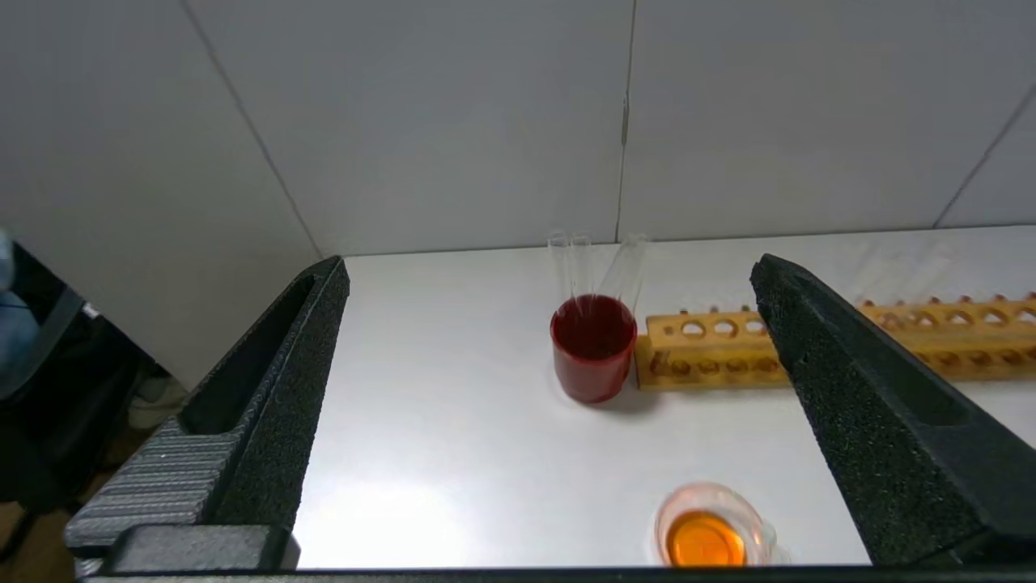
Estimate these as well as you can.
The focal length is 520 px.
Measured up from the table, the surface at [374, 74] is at 0.252 metres.
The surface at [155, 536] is 0.443 metres above the table.
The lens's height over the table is 0.503 metres.
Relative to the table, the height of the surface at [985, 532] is 0.432 metres.
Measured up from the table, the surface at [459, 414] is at 0.000 metres.
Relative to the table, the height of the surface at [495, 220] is 0.050 metres.
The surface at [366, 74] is 0.253 metres above the table.
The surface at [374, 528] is 0.000 metres above the table.
